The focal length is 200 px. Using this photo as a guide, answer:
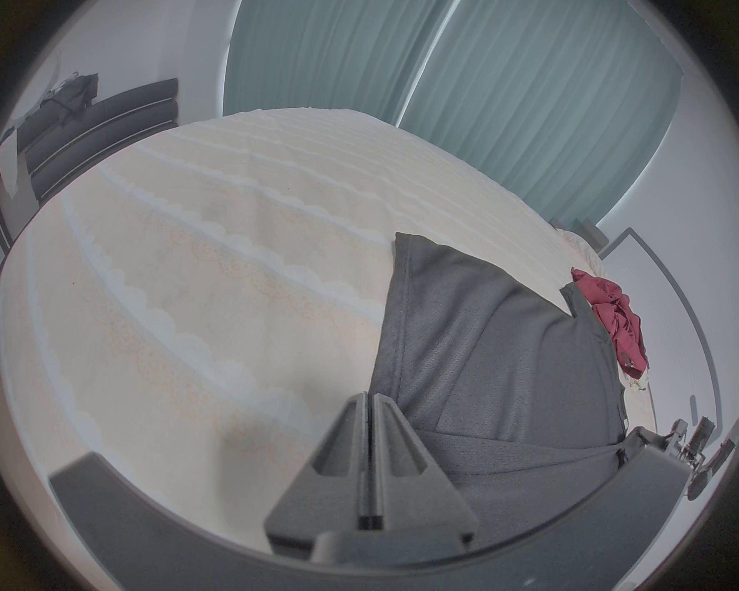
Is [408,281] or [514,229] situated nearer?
[408,281]

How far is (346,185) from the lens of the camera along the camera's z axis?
0.239m

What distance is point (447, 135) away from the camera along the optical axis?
3.529 ft

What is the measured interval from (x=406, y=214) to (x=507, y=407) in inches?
9.13

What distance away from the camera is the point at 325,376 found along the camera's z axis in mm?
102

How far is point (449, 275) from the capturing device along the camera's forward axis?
0.174m

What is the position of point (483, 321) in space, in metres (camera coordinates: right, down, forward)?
(0.097, 0.022, 0.154)

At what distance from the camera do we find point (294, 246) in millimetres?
149

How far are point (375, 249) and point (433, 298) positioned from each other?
0.068 meters

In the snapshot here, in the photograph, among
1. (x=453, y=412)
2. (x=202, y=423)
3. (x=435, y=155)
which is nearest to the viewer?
(x=202, y=423)

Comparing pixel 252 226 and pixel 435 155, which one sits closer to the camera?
pixel 252 226

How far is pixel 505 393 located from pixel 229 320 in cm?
19.6

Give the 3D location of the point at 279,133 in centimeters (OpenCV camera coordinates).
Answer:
(-17.7, -32.1, 31.1)

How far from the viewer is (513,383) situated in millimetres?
134

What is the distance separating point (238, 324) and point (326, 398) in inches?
2.50

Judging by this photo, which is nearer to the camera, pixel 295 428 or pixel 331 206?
pixel 295 428

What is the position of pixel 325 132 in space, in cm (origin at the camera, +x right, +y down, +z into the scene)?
(-10.3, -38.6, 39.0)

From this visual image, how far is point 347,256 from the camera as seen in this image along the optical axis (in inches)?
6.36

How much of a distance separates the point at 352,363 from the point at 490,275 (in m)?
0.171

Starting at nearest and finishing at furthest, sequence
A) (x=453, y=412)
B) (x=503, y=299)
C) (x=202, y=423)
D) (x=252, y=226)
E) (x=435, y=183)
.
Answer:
1. (x=202, y=423)
2. (x=453, y=412)
3. (x=252, y=226)
4. (x=503, y=299)
5. (x=435, y=183)

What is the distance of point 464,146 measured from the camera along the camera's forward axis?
1089 mm

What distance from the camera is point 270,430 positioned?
0.077 m

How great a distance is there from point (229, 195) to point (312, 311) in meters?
0.153
